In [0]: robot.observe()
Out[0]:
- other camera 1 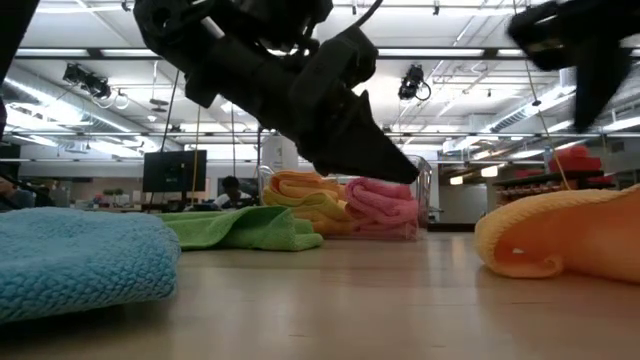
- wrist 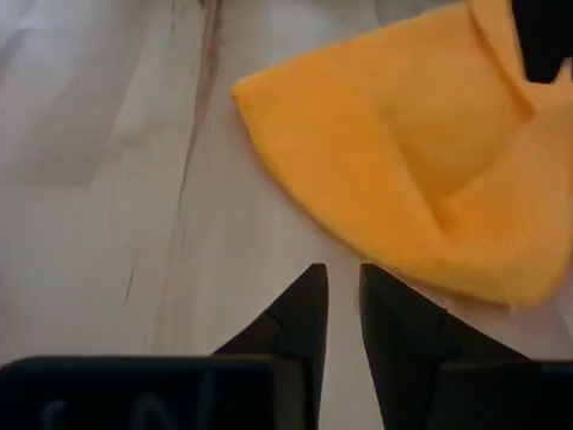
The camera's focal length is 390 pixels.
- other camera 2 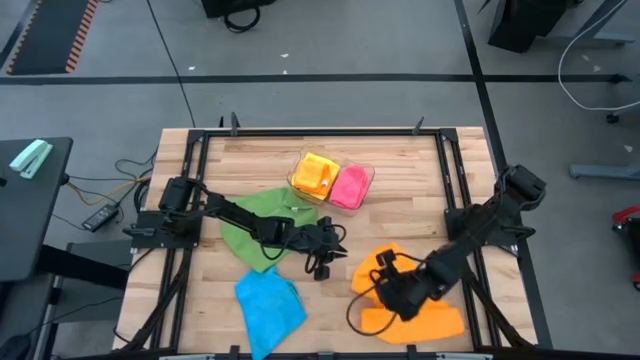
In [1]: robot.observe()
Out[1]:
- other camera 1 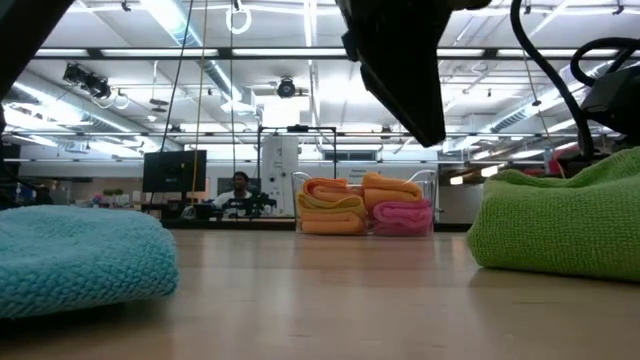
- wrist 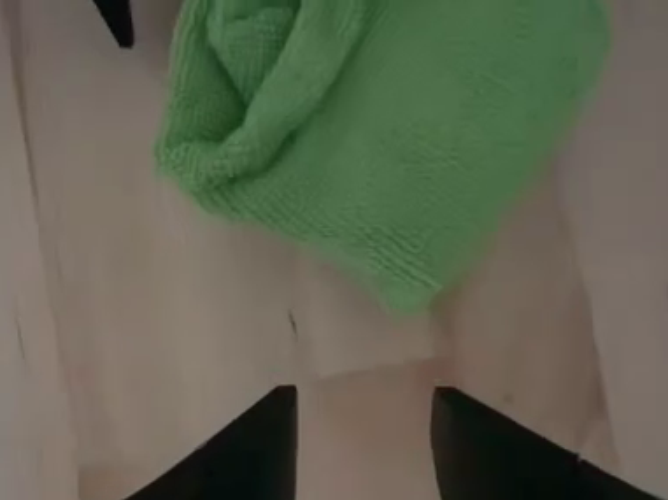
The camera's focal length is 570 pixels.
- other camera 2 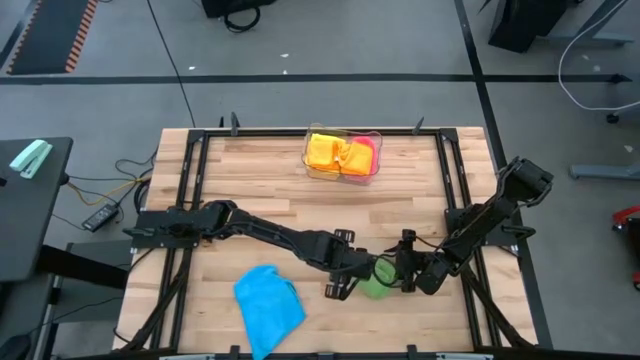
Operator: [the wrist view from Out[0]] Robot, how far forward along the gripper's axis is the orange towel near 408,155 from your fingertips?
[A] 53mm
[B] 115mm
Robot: [B]
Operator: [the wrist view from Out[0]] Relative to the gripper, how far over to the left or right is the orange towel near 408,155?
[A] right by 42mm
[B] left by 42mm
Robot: [A]
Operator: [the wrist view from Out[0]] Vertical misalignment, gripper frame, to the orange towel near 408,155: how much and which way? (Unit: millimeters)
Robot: up by 15mm
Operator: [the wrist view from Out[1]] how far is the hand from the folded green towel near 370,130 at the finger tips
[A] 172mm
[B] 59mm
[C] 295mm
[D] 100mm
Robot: [D]
